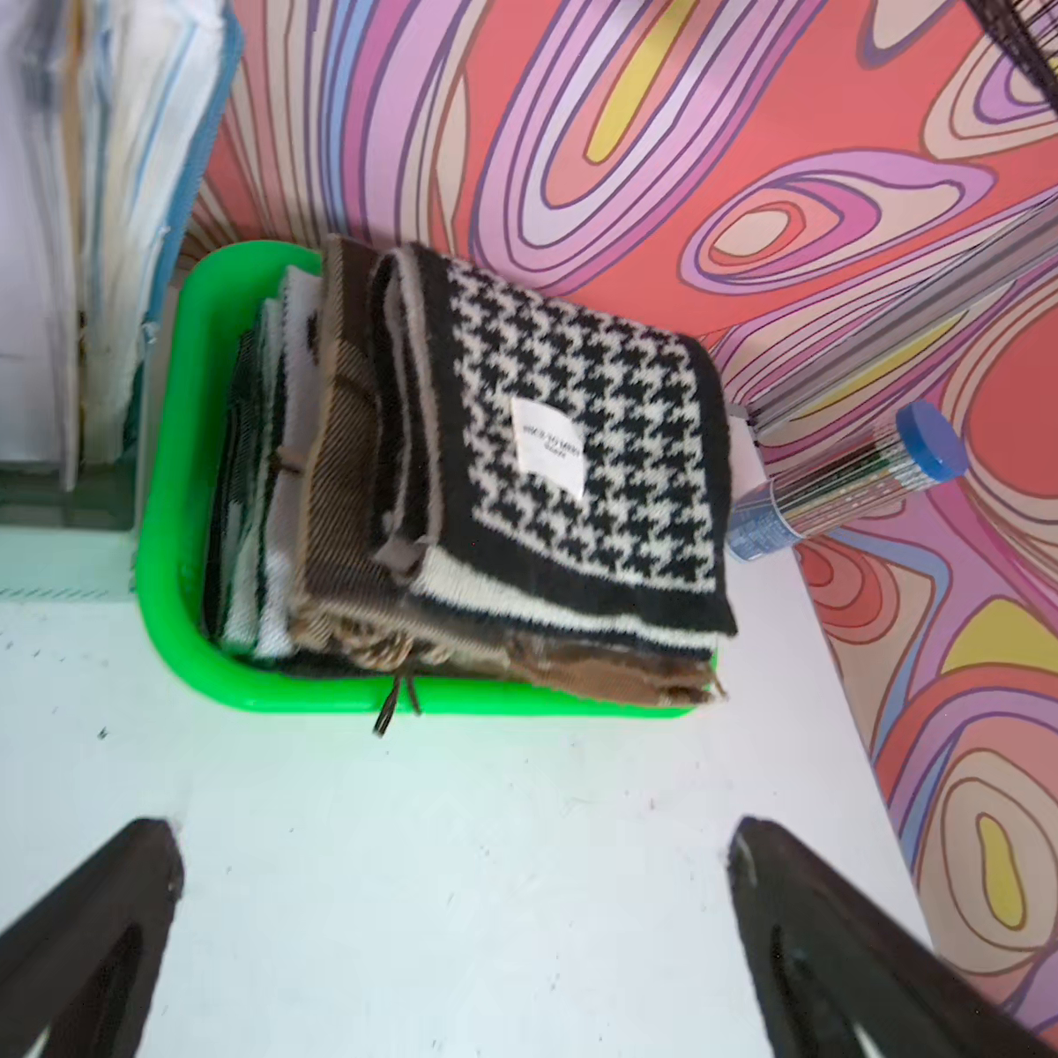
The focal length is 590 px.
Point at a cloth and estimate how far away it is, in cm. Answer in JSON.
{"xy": [597, 567], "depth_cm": 29.2}
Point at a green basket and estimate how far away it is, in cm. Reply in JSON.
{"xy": [232, 280], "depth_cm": 35.6}
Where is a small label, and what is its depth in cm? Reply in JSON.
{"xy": [549, 438], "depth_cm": 29.7}
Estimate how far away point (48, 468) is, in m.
0.328
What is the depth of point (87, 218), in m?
0.201
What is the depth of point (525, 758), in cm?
42.4
